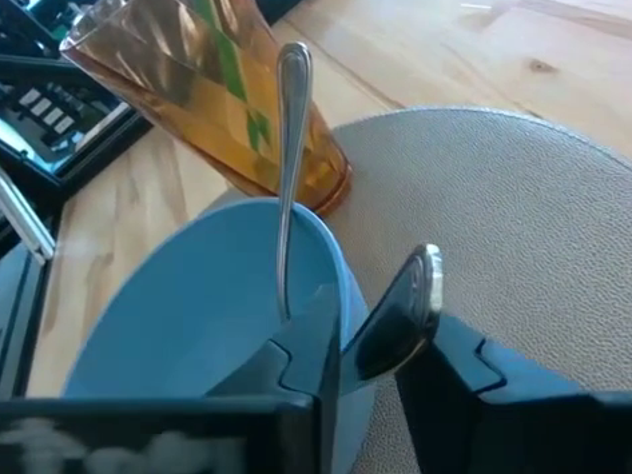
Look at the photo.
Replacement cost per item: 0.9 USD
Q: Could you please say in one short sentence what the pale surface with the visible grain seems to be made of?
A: It seems to be made of wood.
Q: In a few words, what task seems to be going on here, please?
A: Gripping a shiny metal utensil
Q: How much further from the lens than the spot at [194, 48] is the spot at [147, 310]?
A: Approx. 3.8 centimetres
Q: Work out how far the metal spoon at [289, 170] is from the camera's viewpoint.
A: Approx. 18.0 centimetres
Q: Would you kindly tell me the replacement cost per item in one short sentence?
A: The replacement cost per item is 0.9 USD.
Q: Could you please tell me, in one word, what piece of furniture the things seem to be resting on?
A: Table
